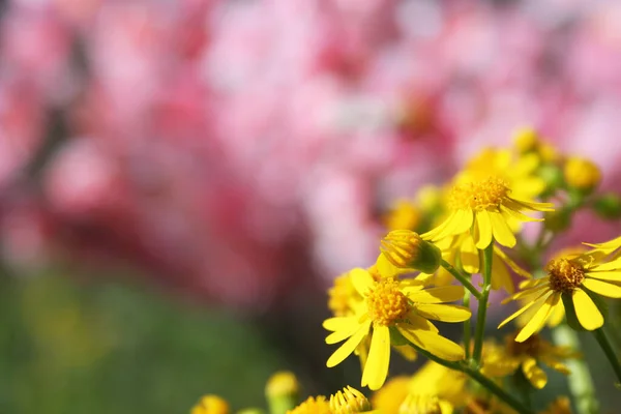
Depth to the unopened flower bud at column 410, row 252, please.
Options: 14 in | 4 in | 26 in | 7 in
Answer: 7 in
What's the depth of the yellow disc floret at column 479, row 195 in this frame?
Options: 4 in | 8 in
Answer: 8 in
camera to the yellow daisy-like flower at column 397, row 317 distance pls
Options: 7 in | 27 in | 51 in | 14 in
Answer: 7 in
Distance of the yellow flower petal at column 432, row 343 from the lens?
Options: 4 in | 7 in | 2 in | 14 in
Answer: 7 in
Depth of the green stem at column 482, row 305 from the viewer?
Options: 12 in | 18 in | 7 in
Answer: 7 in
